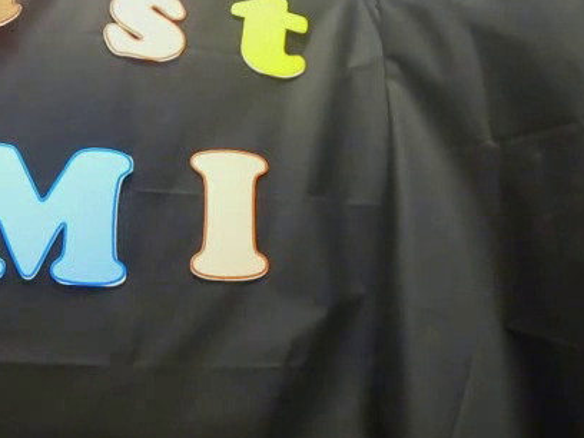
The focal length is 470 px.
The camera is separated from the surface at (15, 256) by 74 centimetres.
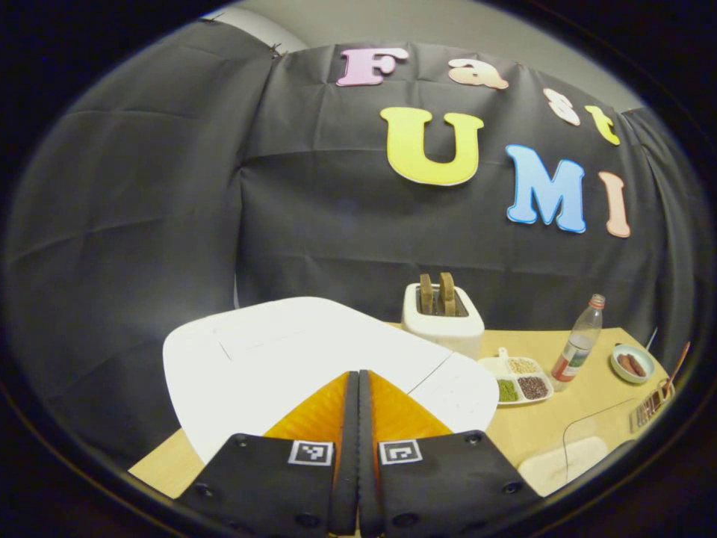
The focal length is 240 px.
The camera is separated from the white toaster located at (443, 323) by 35 centimetres.
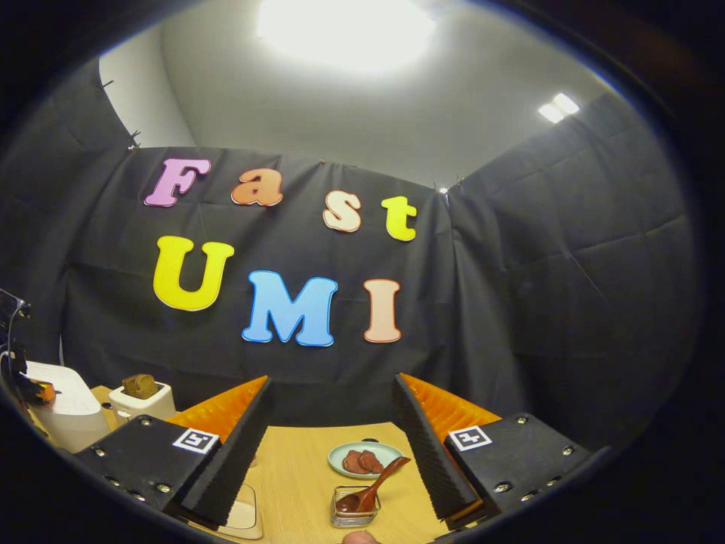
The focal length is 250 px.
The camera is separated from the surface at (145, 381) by 37 centimetres.
